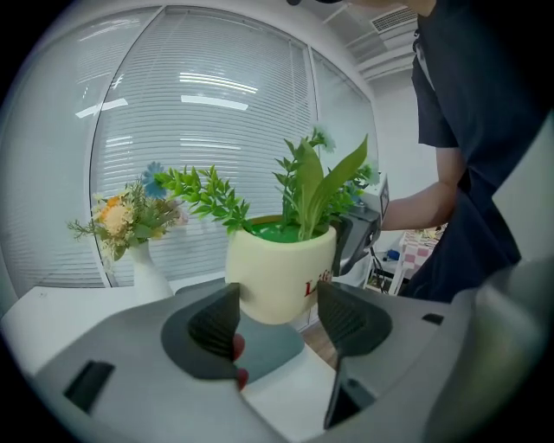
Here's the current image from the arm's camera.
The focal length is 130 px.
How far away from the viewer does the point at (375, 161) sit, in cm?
Somewhere near 105.3cm.
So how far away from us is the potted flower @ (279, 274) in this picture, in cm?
I'd estimate 7.9cm.
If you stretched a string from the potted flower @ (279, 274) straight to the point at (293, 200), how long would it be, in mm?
Around 56mm, point to point.
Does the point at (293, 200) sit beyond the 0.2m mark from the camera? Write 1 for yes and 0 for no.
0
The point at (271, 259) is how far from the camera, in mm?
Approximately 76mm.
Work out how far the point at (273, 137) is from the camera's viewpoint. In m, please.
I'd estimate 0.512m.
